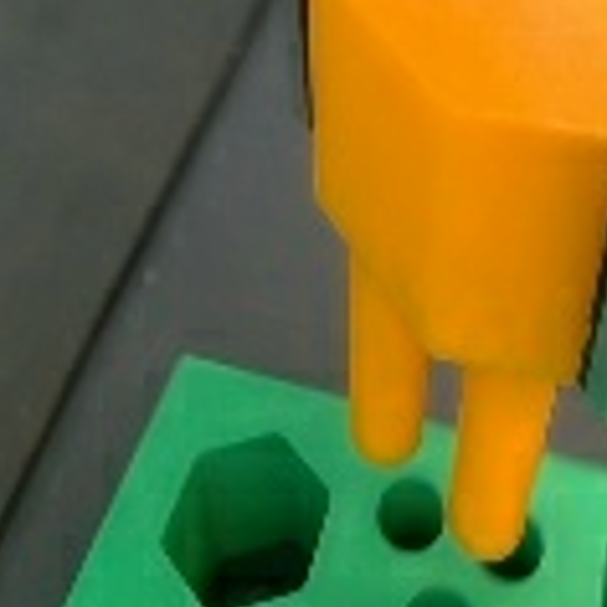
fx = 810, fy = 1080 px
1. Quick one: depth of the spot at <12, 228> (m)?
0.360 m
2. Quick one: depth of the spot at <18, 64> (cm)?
38.4 cm
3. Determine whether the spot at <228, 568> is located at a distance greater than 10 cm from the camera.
yep
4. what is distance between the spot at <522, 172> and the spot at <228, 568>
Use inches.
8.5 in
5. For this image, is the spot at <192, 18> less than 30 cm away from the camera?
nope
